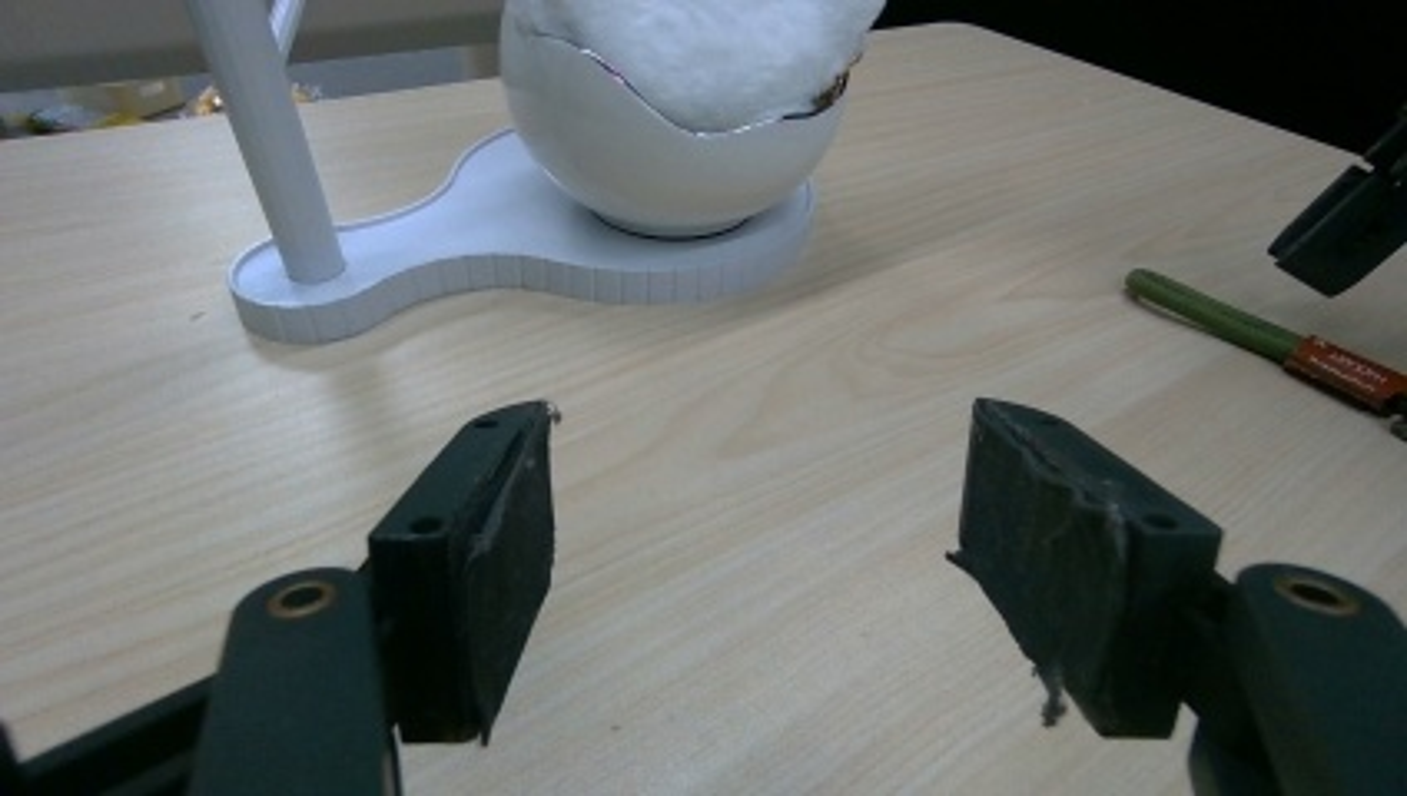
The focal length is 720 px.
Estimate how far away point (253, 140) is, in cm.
22.5
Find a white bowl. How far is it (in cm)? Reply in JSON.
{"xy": [675, 184], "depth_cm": 25.4}
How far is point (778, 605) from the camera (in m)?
0.19
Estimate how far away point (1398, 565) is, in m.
0.21
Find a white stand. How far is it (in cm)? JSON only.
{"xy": [496, 233], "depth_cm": 29.0}
